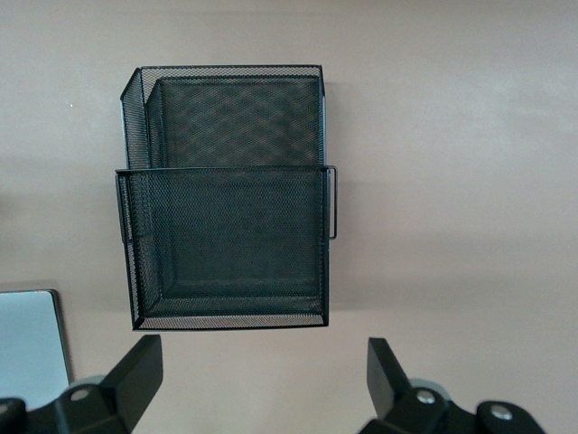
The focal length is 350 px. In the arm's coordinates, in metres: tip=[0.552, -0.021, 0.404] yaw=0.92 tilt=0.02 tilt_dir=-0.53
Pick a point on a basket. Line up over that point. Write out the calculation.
Basket: pixel (227, 195)
Where the gripper would land: (281, 222)
Gap right in the picture ≈ -0.084 m
Gap up in the picture ≈ 0.043 m
Picture right, in the arm's axes = (cos(yaw), sin(yaw)) = (cos(0.92), sin(0.92)) = (0.606, 0.796)
Picture up, in the arm's axes = (-sin(yaw), cos(yaw)) = (-0.796, 0.606)
Move = gap right · picture right + gap up · picture up = -0.084 · (0.606, 0.796) + 0.043 · (-0.796, 0.606) = (-0.085, -0.041) m
Target = tip + move = (0.552, -0.021) + (-0.085, -0.041) = (0.467, -0.062) m
Length of the move = √((-0.085)² + (-0.041)²) = 0.094 m
Lined up already (within 0.02 m)? 0.094 ≥ 0.02, so no
